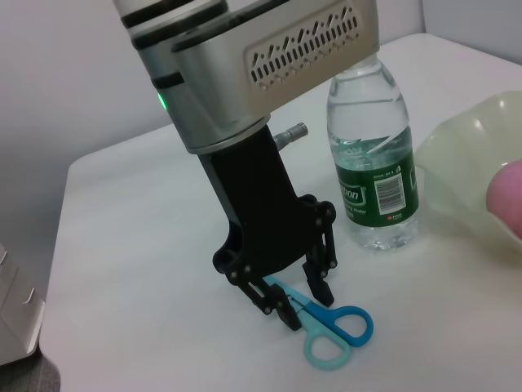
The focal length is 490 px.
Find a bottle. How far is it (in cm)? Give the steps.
Pixel: (369, 120)
Endpoints: (334, 160), (412, 146)
Size in pixels = sqrt((412 - 334)^2 + (160 - 146)^2) = 79 px
True size ≈ 5.7 cm
Distance = focal length * true size / size in pixels = 490 * 5.7 / 79 = 35.4 cm
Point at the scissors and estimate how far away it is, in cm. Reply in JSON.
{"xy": [318, 320], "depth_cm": 35.3}
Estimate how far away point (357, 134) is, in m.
0.351
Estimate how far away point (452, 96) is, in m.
0.592
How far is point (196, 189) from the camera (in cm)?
57.0
